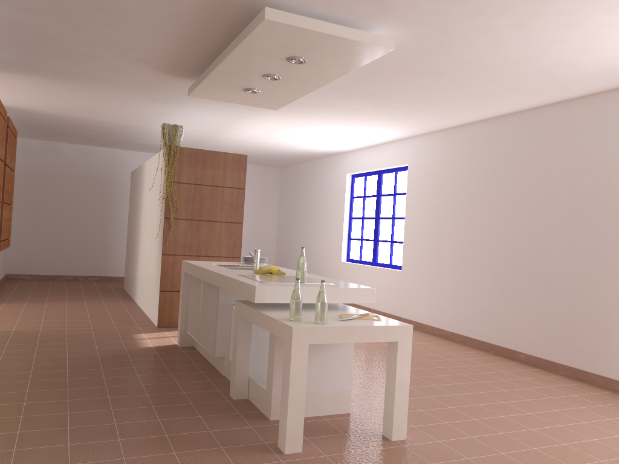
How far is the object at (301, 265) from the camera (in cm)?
351.3
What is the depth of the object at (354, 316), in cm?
314.5
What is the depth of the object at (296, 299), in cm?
294.4
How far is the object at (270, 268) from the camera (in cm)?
406.9
